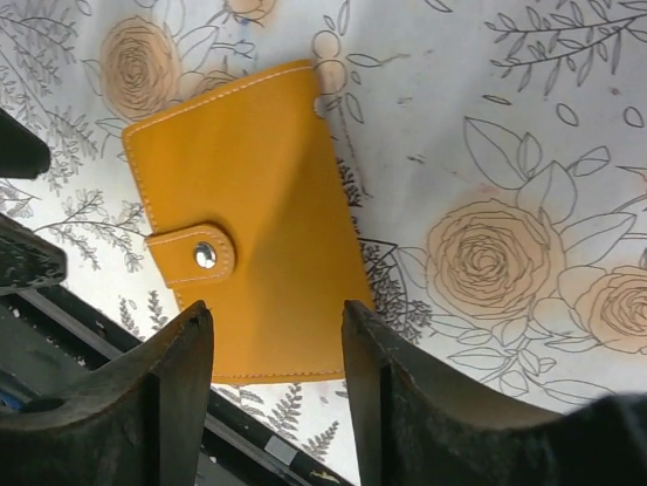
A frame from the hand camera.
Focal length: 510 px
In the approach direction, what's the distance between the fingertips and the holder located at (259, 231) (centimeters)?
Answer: 3 cm.
